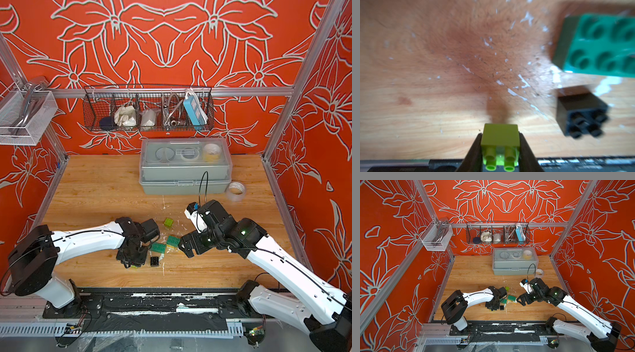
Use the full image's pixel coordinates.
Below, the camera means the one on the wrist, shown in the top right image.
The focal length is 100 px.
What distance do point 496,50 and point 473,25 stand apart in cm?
2.5

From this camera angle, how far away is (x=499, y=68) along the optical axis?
0.087 metres

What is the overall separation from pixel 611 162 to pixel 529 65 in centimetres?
19.9

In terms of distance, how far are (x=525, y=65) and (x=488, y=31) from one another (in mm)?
41

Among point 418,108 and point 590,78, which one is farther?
point 418,108

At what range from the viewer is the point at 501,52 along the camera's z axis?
3.18 inches

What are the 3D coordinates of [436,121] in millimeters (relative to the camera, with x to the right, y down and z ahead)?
(-80, 46, 124)

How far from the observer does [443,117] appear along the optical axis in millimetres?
120

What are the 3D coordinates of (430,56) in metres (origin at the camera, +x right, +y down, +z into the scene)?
(-0.061, -0.023, 0.086)

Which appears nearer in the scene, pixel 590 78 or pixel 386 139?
pixel 590 78

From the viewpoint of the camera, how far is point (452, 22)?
0.241ft

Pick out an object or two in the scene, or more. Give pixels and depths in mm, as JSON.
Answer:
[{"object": "lime brick", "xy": [500, 140], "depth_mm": 80}]

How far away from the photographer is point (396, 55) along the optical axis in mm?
88

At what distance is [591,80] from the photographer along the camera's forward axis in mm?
87

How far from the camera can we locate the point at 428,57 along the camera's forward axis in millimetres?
87

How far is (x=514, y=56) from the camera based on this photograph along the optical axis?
8.2cm

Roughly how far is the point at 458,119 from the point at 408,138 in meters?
0.096

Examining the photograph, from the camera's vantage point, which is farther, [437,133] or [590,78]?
[437,133]
